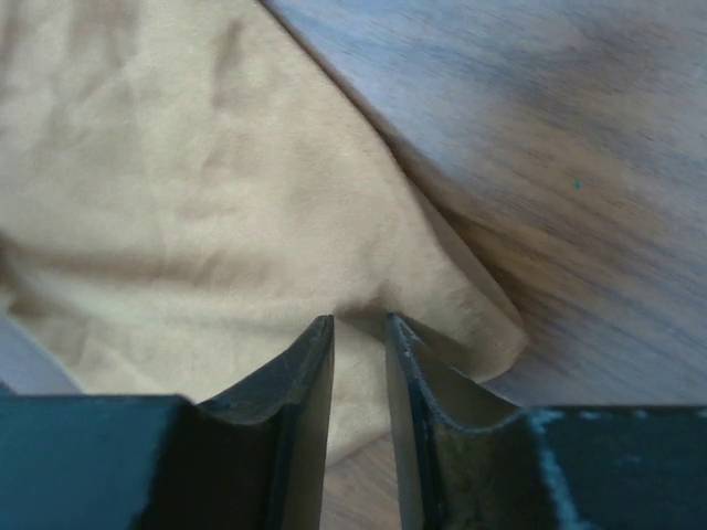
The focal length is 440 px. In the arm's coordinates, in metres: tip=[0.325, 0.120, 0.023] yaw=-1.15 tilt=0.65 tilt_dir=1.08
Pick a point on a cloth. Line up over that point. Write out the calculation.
Cloth: pixel (202, 201)
Spot straight below the gripper: (372, 309)
Offset right in the image ≈ -0.076 m
Offset up in the image ≈ 0.033 m
Image right, in the arm's axes = (cos(yaw), sin(yaw)) = (cos(-1.15), sin(-1.15)) = (0.408, -0.913)
Image up, in the arm's axes = (-sin(yaw), cos(yaw)) = (0.913, 0.408)
Move = offset right × image right + offset up × image up = -0.076 × (0.408, -0.913) + 0.033 × (0.913, 0.408) = (-0.001, 0.083) m
New position = tip + move = (0.325, 0.120) + (-0.001, 0.083) = (0.324, 0.203) m
Distance to move = √((-0.001)² + 0.083²) = 0.083 m
Lined up to begin with (within 0.02 m)? 0.083 ≥ 0.02, so no
